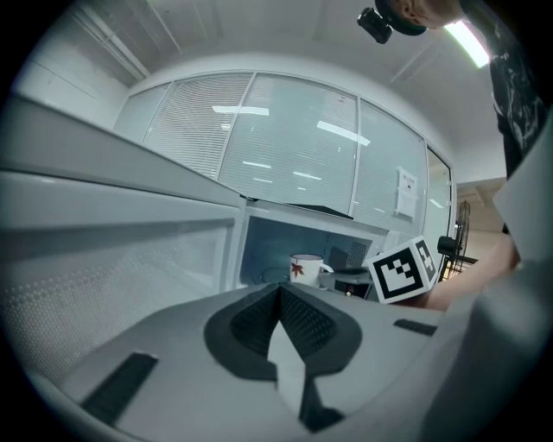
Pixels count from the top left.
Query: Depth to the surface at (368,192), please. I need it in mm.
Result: 954
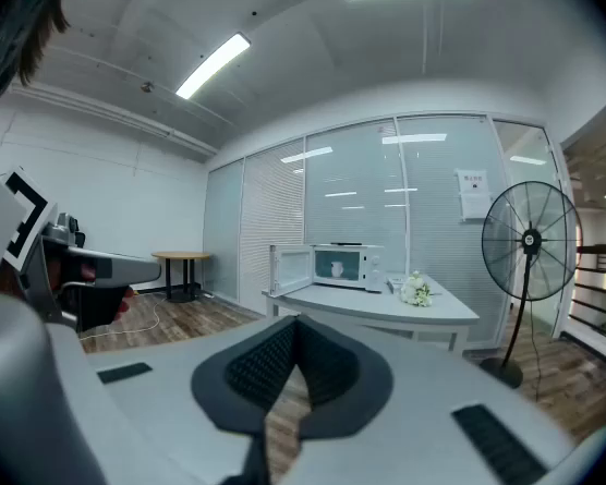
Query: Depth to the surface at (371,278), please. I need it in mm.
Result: 852
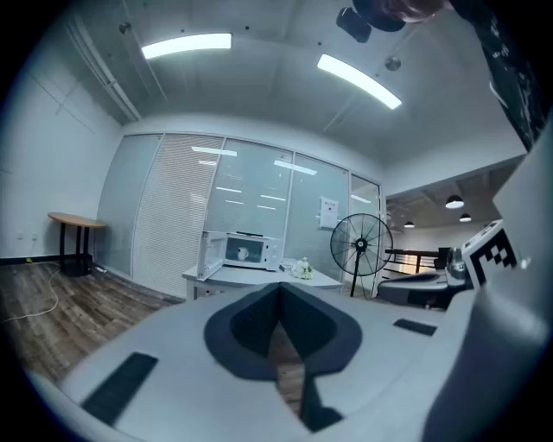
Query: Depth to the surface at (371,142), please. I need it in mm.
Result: 2372
